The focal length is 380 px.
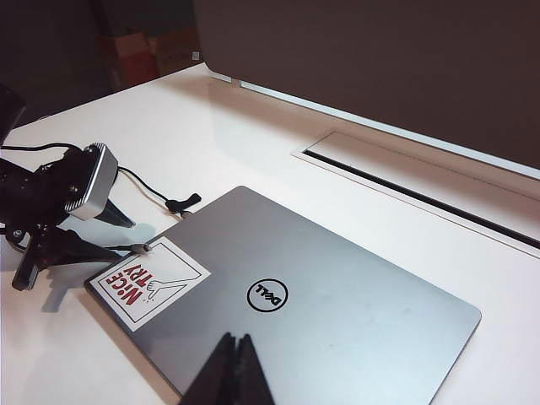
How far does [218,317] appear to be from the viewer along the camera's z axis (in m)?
0.356

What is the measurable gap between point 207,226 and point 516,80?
1.362ft

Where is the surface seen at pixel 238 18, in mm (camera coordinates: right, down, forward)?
(-71, -354, 749)

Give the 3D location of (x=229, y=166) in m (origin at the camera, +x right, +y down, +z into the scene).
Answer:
(-0.071, -0.055, 0.606)

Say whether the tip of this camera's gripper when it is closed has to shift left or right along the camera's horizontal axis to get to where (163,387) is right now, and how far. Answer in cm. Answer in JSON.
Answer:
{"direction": "left", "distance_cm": 8.5}

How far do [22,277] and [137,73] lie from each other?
2.850 metres

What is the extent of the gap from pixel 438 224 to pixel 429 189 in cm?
7.4

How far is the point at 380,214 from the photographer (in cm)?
49.1

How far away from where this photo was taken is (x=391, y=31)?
54.7 cm

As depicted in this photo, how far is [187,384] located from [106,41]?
9.481 feet

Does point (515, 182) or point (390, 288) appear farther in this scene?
point (515, 182)

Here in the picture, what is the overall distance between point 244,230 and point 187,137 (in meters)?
0.310

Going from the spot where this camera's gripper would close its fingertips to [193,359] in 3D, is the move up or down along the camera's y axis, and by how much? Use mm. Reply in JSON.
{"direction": "down", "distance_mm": 96}

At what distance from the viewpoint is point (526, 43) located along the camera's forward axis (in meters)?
0.438

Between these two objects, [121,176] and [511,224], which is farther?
[121,176]

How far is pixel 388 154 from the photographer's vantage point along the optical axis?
1.989 ft

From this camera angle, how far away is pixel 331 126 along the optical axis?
697 millimetres

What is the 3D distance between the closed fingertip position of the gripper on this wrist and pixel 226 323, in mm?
267

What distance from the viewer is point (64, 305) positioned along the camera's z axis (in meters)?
0.401

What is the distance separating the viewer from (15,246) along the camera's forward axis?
0.469m

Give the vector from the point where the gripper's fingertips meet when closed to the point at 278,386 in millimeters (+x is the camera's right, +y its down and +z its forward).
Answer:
(12, 108, 206)

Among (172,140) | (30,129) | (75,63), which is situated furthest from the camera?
(75,63)

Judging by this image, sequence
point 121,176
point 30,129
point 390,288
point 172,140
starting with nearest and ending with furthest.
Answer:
1. point 390,288
2. point 121,176
3. point 172,140
4. point 30,129

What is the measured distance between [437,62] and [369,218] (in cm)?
23.7

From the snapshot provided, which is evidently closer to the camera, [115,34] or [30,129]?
[30,129]

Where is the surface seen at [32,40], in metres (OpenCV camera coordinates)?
(-1.507, -0.997, 2.387)

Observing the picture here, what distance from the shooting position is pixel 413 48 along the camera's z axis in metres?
0.538
